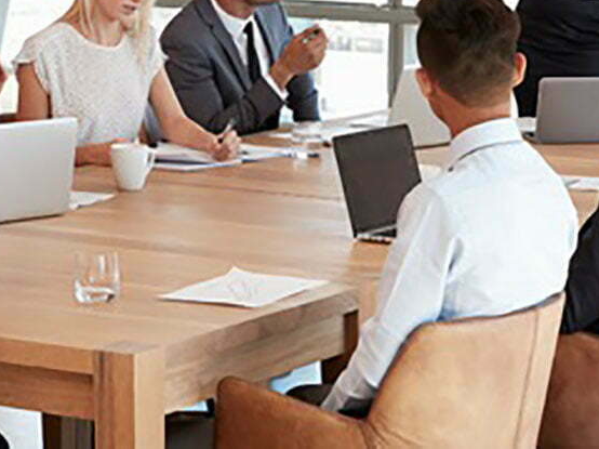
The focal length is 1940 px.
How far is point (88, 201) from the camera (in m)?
4.387
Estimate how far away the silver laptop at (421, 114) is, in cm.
563.7
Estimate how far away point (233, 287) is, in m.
3.428
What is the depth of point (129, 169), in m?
4.488
